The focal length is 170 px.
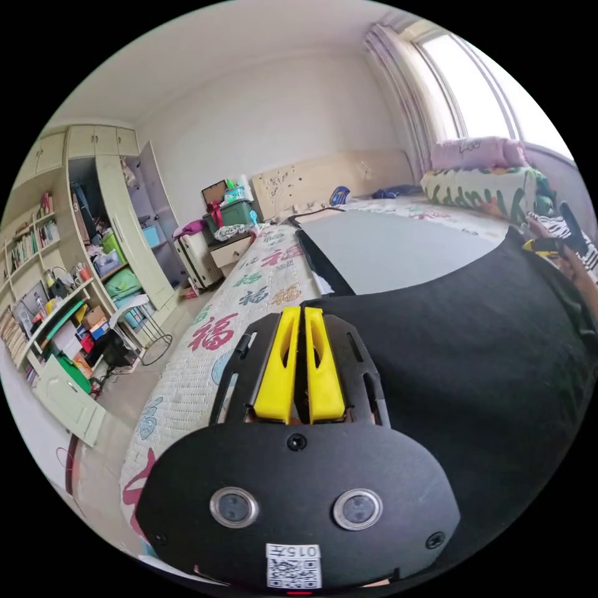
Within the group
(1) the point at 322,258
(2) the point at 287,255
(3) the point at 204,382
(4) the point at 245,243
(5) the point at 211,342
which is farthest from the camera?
(4) the point at 245,243

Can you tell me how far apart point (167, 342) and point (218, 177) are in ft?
7.280

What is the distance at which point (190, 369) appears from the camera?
0.286m

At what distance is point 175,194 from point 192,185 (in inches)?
11.69

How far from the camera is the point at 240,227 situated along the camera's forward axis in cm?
180.1

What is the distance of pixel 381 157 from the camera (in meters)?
1.857

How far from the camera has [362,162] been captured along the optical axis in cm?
190.0

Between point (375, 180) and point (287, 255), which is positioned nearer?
point (287, 255)

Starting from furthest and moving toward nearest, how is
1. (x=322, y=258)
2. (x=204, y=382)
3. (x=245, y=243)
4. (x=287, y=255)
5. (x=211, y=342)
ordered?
(x=245, y=243) > (x=287, y=255) > (x=322, y=258) > (x=211, y=342) > (x=204, y=382)

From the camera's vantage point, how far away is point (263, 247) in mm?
1052

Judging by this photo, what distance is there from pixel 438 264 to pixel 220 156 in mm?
2810

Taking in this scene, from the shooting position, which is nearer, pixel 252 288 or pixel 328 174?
pixel 252 288

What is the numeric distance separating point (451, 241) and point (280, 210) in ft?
7.141

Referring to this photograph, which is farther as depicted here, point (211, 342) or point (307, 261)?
point (307, 261)

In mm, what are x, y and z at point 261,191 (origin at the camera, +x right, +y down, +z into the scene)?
(-564, -1518, 2023)

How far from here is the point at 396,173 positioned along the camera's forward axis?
195.0 centimetres

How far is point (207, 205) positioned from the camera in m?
1.837

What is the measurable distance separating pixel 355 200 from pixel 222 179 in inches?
72.66

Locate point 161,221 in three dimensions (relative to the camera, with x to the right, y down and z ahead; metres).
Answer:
(-2.212, -1.294, 1.995)

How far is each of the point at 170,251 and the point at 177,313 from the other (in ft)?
3.584

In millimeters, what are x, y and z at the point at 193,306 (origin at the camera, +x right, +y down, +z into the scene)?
(-1447, 18, 2040)

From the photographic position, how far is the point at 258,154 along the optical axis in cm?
180.2

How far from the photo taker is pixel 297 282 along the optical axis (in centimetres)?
46.3
